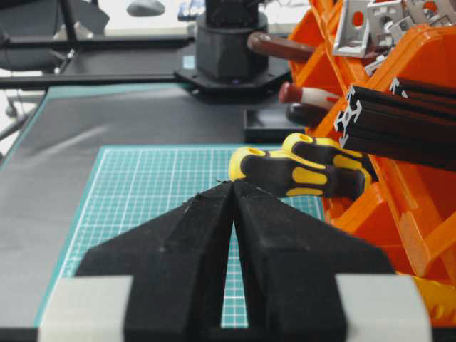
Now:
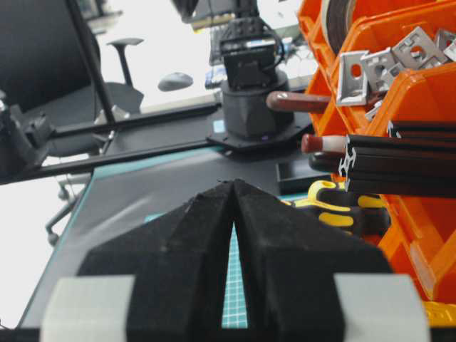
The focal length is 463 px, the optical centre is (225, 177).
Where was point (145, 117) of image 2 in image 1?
[110, 41]
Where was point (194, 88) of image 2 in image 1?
[166, 18]
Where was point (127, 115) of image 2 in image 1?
[91, 35]
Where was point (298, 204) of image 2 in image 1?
[274, 155]
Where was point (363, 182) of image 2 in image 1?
[361, 140]
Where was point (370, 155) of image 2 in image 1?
[377, 112]
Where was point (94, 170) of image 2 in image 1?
[48, 89]
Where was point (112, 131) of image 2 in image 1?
[73, 50]
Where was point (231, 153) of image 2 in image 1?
[198, 92]
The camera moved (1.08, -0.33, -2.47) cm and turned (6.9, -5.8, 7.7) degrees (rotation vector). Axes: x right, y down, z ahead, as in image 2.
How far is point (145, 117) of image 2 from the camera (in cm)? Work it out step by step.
Same point in image 1: (110, 41)
Lens distortion: small
Corrected for the turn = (110, 41) rotated by (-6.9, 5.8, -7.7) degrees = (148, 114)
Disparity in x = 148 - 145 = 3 px, too small to triangulate
Depth ≈ 93.6 cm
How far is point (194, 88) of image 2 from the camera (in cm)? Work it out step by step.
Same point in image 1: (166, 18)
Lens distortion: small
Corrected for the turn = (166, 18) rotated by (-6.9, 5.8, -7.7) degrees = (198, 85)
Disparity in x = 198 - 194 = 4 px, too small to triangulate
Depth ≈ 116.1 cm
